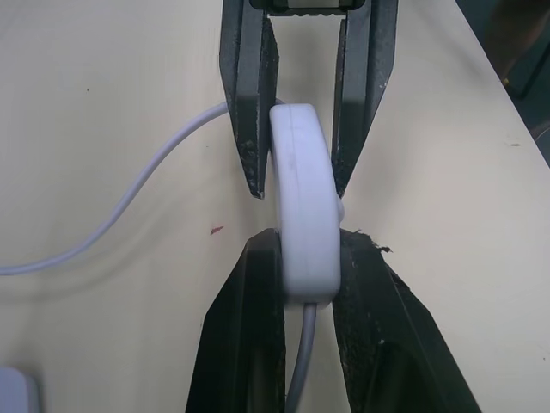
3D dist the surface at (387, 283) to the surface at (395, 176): 11.1 cm
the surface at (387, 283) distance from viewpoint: 6.8 cm
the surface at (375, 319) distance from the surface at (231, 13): 9.8 cm
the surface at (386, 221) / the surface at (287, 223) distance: 9.2 cm
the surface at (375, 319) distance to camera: 6.2 cm
